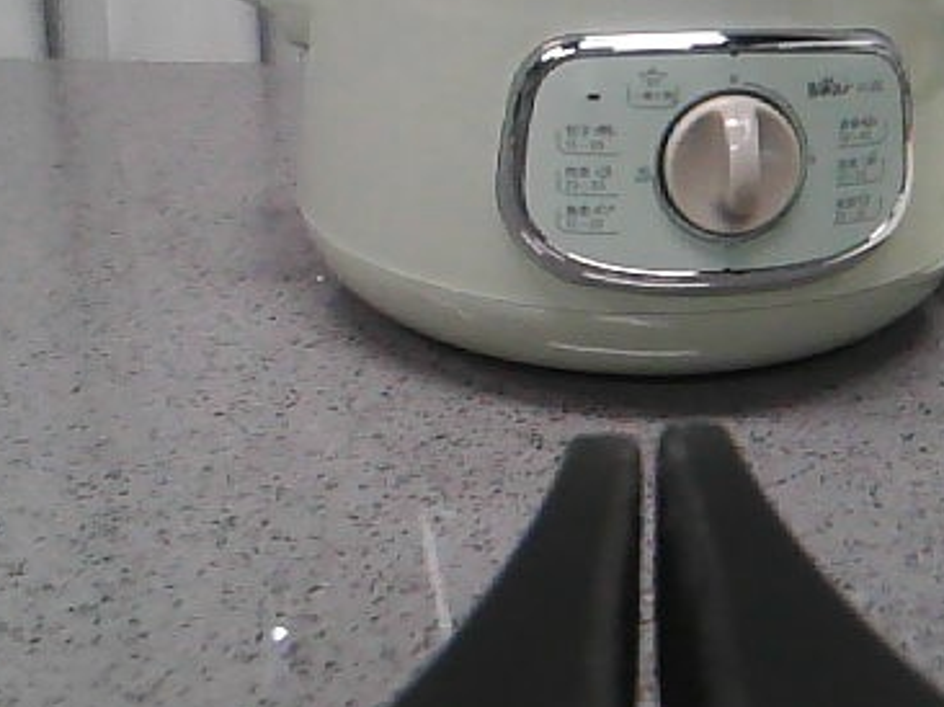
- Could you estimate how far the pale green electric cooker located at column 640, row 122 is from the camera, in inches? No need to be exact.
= 14
